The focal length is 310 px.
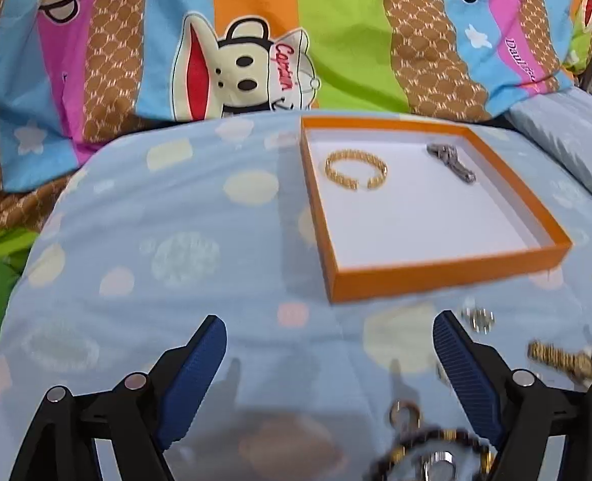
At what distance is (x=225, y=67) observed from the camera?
0.365 metres

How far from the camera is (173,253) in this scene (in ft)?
0.710

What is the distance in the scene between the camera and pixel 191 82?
0.383m

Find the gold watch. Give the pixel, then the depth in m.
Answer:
(566, 359), 0.142 m

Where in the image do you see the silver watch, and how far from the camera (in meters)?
(452, 163), 0.299 meters

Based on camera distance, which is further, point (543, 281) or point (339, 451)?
point (543, 281)

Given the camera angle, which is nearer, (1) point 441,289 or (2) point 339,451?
(2) point 339,451

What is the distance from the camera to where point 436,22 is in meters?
0.404

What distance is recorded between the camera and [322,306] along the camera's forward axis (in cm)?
18.9

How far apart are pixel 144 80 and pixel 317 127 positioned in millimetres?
279

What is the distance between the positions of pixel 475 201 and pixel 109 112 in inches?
19.26

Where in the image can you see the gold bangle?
(356, 171)

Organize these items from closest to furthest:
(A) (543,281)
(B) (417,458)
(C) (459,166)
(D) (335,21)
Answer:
(B) (417,458) → (A) (543,281) → (C) (459,166) → (D) (335,21)

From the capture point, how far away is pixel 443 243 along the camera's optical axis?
224 mm

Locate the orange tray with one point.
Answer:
[444, 280]

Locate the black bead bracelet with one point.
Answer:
(388, 469)

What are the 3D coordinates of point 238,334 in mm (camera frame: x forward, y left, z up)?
(176, 35, -55)

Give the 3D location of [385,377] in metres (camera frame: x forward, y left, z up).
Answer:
(0.156, -0.048, -0.077)

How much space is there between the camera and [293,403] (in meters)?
0.148

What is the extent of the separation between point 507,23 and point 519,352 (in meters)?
0.681

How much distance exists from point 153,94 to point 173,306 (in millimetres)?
340

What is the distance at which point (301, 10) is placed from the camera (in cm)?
37.3

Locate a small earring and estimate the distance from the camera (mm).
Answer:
(476, 317), 175 mm
